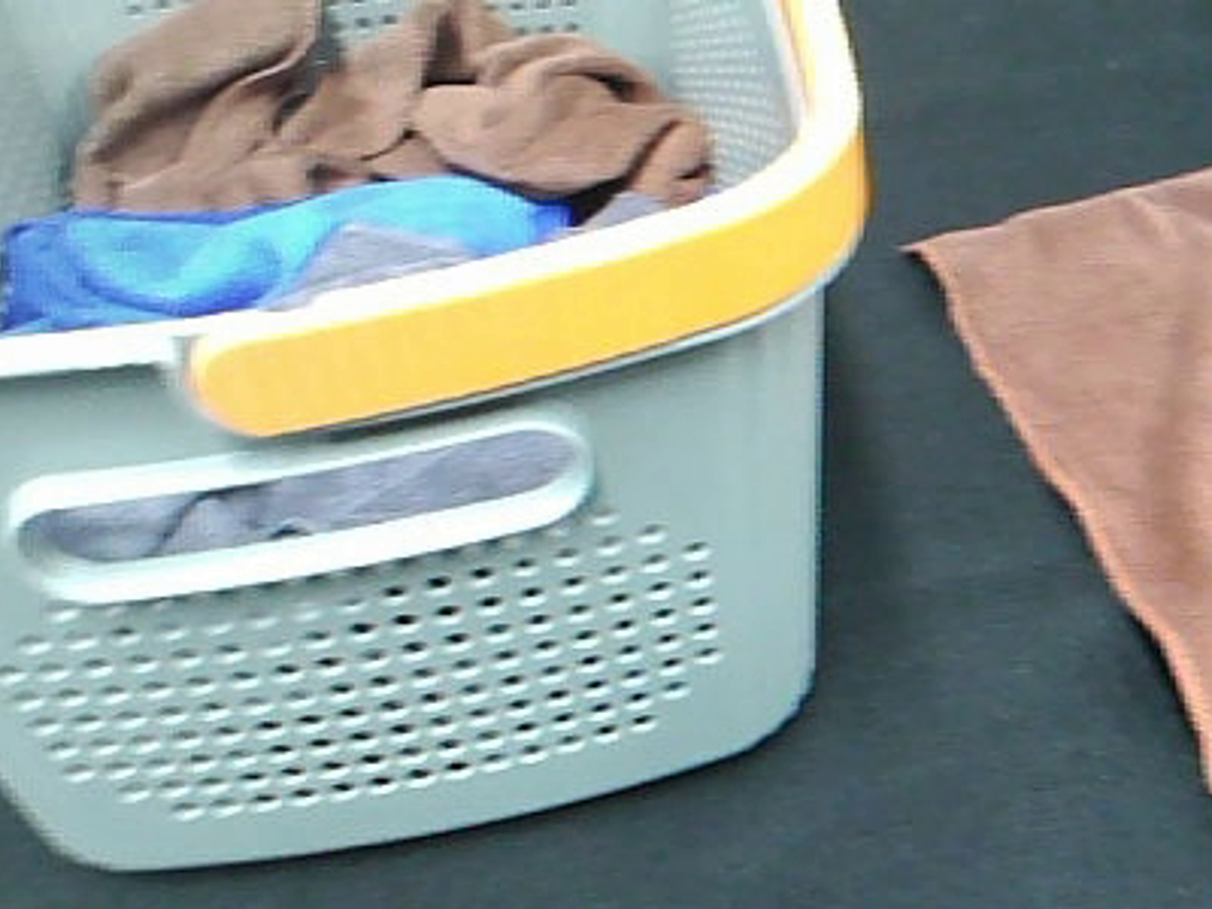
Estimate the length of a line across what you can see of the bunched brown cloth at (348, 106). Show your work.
Real span: about 21.5 cm
Endpoints: (95, 106), (677, 106)
Apparent span = 677 - 95 = 582 px
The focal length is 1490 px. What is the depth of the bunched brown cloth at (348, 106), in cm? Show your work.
Depth = focal length * real span / apparent span = 1490 * 21.5 / 582 = 55.0 cm
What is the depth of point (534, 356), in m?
0.293
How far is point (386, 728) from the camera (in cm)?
38.2
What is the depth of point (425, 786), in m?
0.405
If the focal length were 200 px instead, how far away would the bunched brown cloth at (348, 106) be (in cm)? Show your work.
Depth = focal length * real span / apparent span = 200 * 21.5 / 582 = 7.4 cm
